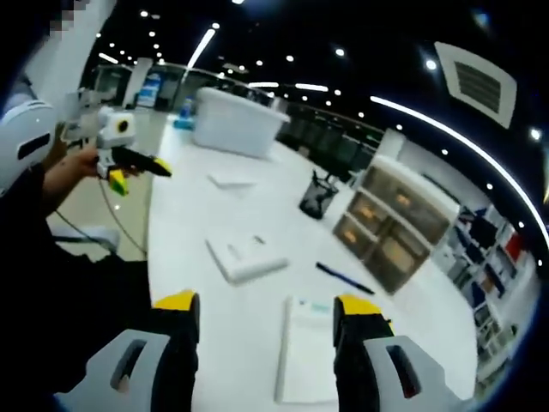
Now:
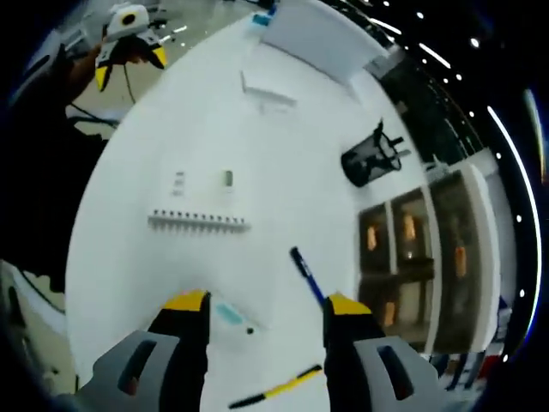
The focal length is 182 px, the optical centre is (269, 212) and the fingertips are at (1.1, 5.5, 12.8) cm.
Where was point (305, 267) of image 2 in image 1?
[330, 269]
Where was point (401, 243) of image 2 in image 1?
[368, 223]
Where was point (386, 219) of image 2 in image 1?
[350, 220]
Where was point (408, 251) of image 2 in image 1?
[375, 224]
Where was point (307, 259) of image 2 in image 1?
[327, 266]
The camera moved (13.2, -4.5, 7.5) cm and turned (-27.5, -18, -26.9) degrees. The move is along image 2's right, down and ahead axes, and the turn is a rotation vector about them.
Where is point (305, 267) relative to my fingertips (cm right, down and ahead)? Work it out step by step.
In image 1: (330, 269)
Lens distortion: small
With the camera's turn undone = (330, 269) rotated by (27.5, 18, 26.9) degrees = (378, 221)
Shift in x = 378 - 305 = 73 px
Pixels from centre = 378 - 269 = 109 px
Depth = (focal length * move right - pixels from centre * move ahead) / shift = (182 * 13.2 - 109 * 7.5) / 73 = (2402.4 - 817.5) / 73 = 1584.9 / 73 = 21.7 cm
Right of the camera ~ 4.6 cm
Down from the camera ~ 6.8 cm
Offset = (right, down, depth) - fingertips = (4.6, 6.8, 21.7) - (1.1, 5.5, 12.8) = (3.5, 1.3, 8.9) cm
Would the fingertips close on that exact spot? no
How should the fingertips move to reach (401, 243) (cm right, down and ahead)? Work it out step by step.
In image 1: (368, 223)
Lens distortion: too large to triangulate
Depth ~ 19.9 cm
Right of the camera ~ 18.1 cm
Down from the camera ~ 4.3 cm
Offset = (right, down, depth) - fingertips = (18.1, 4.3, 19.9) - (1.1, 5.5, 12.8) = (17.0, -1.2, 7.1) cm
Would the fingertips close on that exact spot? no
